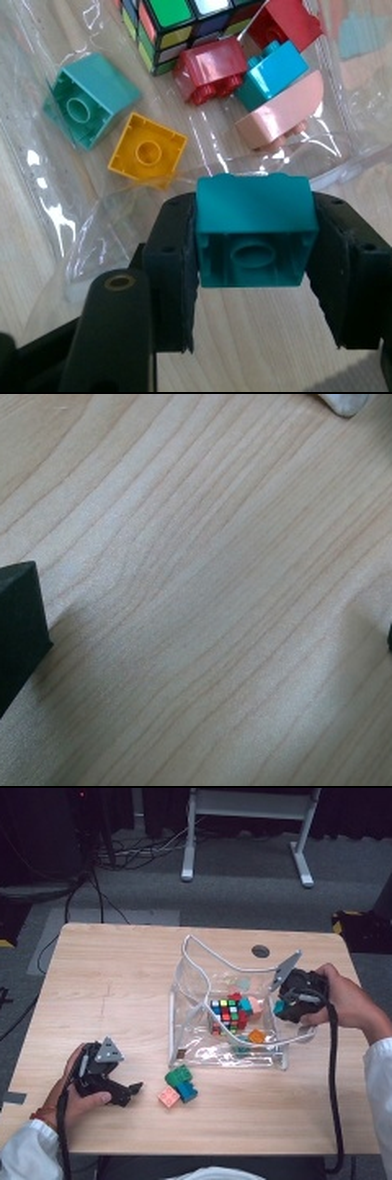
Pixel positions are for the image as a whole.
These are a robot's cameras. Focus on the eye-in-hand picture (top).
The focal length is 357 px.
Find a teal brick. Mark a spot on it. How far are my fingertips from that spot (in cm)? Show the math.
Where the fingertips would meet: at (251, 217), depth ≈ 11.2 cm
Teal brick: at (254, 229), depth ≈ 9.0 cm
Forward = object depth - fingertip depth = 9.0 - 11.2 = -2.2 cm
Right of the fingertips ≈ -0.1 cm
Down from the fingertips ≈ 0.2 cm
Straight-line distance = sqrt(forward^2 + right^2 + down^2) = sqrt((-2.2)^2 + (-0.1)^2 + 0.2^2) = 2.2 cm
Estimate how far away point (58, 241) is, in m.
0.195
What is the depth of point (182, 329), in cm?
7.5
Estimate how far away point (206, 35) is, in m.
0.173
